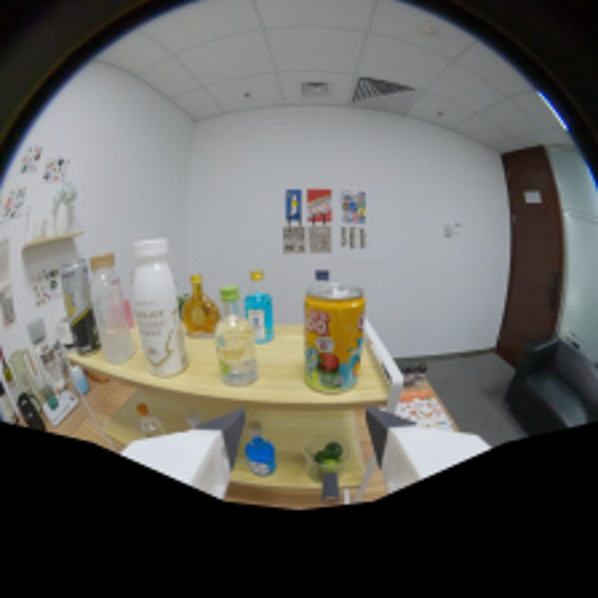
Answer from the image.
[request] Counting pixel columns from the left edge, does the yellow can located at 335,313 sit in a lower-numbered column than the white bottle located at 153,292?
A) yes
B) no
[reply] B)
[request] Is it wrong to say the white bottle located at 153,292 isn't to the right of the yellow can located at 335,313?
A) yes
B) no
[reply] B)
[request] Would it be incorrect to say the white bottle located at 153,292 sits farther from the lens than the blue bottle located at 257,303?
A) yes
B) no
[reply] A)
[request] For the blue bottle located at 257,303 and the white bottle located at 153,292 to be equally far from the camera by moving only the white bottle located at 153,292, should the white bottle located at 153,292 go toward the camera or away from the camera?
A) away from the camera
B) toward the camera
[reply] A)
